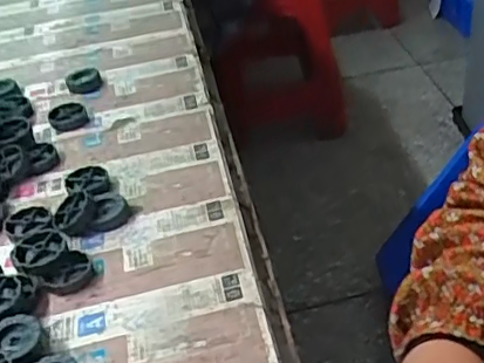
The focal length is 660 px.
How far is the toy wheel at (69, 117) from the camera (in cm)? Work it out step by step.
Edges: (49, 123), (87, 110)
Actual size ≈ 3.9 cm
Size in the image = sqrt((87 - 49)^2 + (123 - 110)^2) = 40 px
Distance = focal length * actual size / size in the image = 660 * 3.9 / 40 = 64.3 cm
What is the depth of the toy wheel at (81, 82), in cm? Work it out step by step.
Edges: (65, 80), (103, 81)
Actual size ≈ 4.0 cm
Size in the image = sqrt((103 - 65)^2 + (81 - 80)^2) = 38 px
Distance = focal length * actual size / size in the image = 660 * 4.0 / 38 = 69.5 cm
